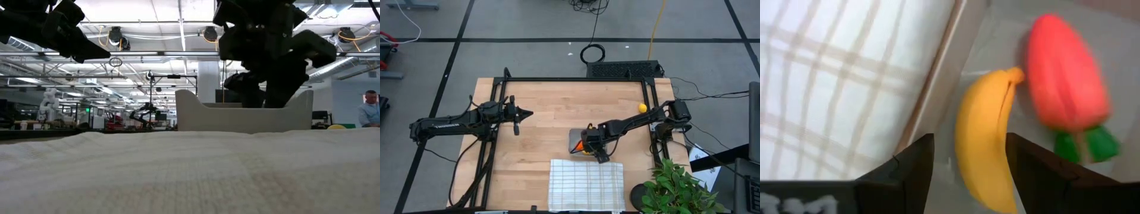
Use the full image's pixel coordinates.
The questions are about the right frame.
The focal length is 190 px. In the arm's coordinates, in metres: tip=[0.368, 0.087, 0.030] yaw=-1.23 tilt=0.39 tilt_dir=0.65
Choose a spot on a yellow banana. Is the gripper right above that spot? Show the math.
Yellow banana: at (983, 140)
Where the gripper would land: (969, 140)
Gap right in the image ≈ 0.008 m
Gap up in the image ≈ 0.001 m
Image right, in the arm's axes = (cos(yaw), sin(yaw)) = (cos(-1.23), sin(-1.23)) = (0.334, -0.942)
Image up, in the arm's axes = (-sin(yaw), cos(yaw)) = (0.942, 0.334)
Move = gap right · image right + gap up · image up = 0.008 · (0.334, -0.942) + 0.001 · (0.942, 0.334) = (0.004, -0.007) m
Target = tip + move = (0.368, 0.087) + (0.004, -0.007) = (0.372, 0.080) m
Length of the move = √(0.004² + (-0.007)²) = 0.008 m
Lined up (within 0.02 m)? 0.008 < 0.02, so yes
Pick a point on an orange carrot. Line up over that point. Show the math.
Orange carrot: at (1066, 71)
Where the gripper would land: (969, 140)
Gap right in the image ≈ 0.050 m
Gap up in the image ≈ 0.037 m
Image right, in the arm's axes = (cos(yaw), sin(yaw)) = (cos(-1.23), sin(-1.23)) = (0.334, -0.942)
Image up, in the arm's axes = (-sin(yaw), cos(yaw)) = (0.942, 0.334)
Move = gap right · image right + gap up · image up = 0.050 · (0.334, -0.942) + 0.037 · (0.942, 0.334) = (0.052, -0.035) m
Target = tip + move = (0.368, 0.087) + (0.052, -0.035) = (0.420, 0.052) m
Length of the move = √(0.052² + (-0.035)²) = 0.063 m
Lined up before the move (within 0.02 m)? 0.063 ≥ 0.02, so no
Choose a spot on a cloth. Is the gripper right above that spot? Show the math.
Cloth: at (838, 77)
Where the gripper would land: (969, 140)
Gap right in the image ≈ -0.086 m
Gap up in the image ≈ 0.039 m
Image right, in the arm's axes = (cos(yaw), sin(yaw)) = (cos(-1.23), sin(-1.23)) = (0.334, -0.942)
Image up, in the arm's axes = (-sin(yaw), cos(yaw)) = (0.942, 0.334)
Move = gap right · image right + gap up · image up = -0.086 · (0.334, -0.942) + 0.039 · (0.942, 0.334) = (0.008, 0.094) m
Target = tip + move = (0.368, 0.087) + (0.008, 0.094) = (0.376, 0.181) m
Length of the move = √(0.008² + 0.094²) = 0.094 m
Lined up (within 0.02 m)? 0.094 ≥ 0.02, so no
